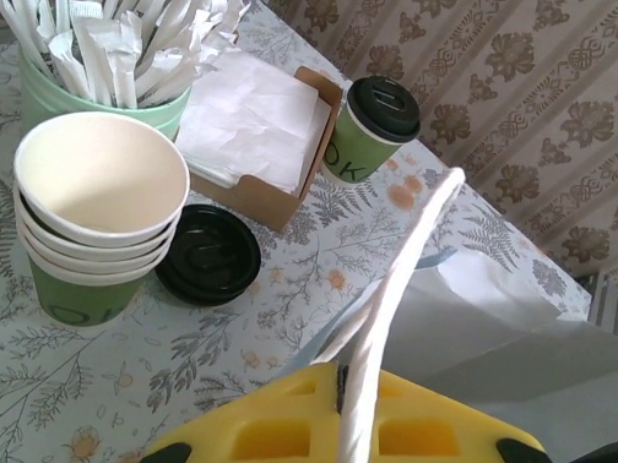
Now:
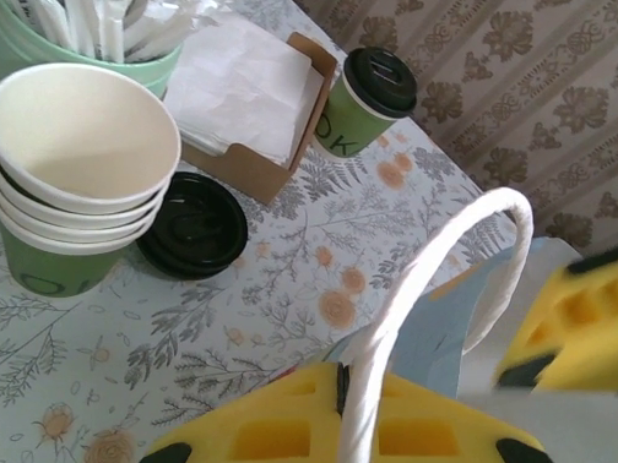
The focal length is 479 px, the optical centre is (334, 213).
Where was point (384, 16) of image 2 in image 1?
[389, 45]
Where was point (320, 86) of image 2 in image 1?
[328, 115]
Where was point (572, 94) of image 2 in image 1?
[577, 109]
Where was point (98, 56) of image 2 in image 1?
[114, 104]
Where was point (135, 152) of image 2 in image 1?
[149, 188]
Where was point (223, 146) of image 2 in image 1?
[235, 178]
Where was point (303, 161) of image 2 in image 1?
[313, 188]
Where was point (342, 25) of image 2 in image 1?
[349, 55]
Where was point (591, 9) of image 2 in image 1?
[589, 26]
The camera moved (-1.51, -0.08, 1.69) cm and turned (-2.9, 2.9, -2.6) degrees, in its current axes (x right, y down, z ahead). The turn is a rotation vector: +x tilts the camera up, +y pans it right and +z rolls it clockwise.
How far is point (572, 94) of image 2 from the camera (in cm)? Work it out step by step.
Same point in image 1: (577, 109)
Lens distortion: small
With the camera's turn undone = (577, 109) rotated by (2.9, -2.9, 2.6) degrees = (555, 97)
Disparity in x = 555 - 572 = -17 px
Pixels from centre = 555 - 334 = 221 px
Depth = (focal length * move right - pixels from centre * move ahead) / disparity = (479 * (-1.51) - 221 * 1.69) / (-17) = (-723.29 - 373.49) / (-17) = -1096.78 / (-17) = 64.5 cm
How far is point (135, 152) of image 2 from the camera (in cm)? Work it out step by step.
Same point in image 1: (149, 188)
Lens distortion: small
With the camera's turn undone = (149, 188) rotated by (2.9, -2.9, 2.6) degrees = (122, 154)
Disparity in x = 122 - 135 = -13 px
Pixels from centre = 122 - 334 = -212 px
Depth = (focal length * move right - pixels from centre * move ahead) / disparity = (479 * (-1.51) - (-212) * 1.69) / (-13) = (-723.29 - (-358.28)) / (-13) = -365.01 / (-13) = 28.1 cm
